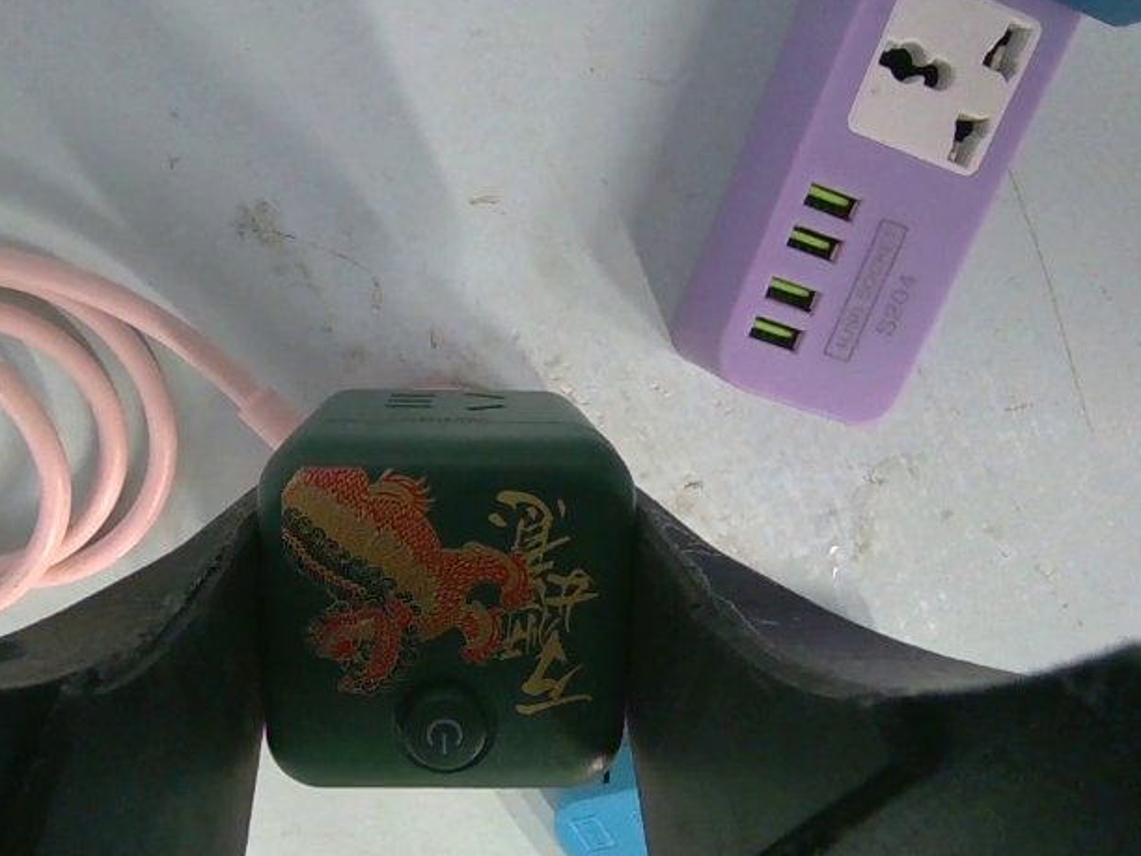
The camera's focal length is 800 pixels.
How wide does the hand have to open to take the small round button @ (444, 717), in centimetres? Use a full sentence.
The span of the small round button @ (444, 717) from edge to edge is 1.2 centimetres.
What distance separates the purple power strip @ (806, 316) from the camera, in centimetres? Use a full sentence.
The range from the camera to the purple power strip @ (806, 316) is 18.4 centimetres.
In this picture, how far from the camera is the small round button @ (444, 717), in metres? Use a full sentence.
From where the picture was taken, the small round button @ (444, 717) is about 0.116 metres away.
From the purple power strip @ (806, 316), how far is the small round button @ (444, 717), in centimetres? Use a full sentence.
Between the purple power strip @ (806, 316) and the small round button @ (444, 717), the distance is 12.5 centimetres.
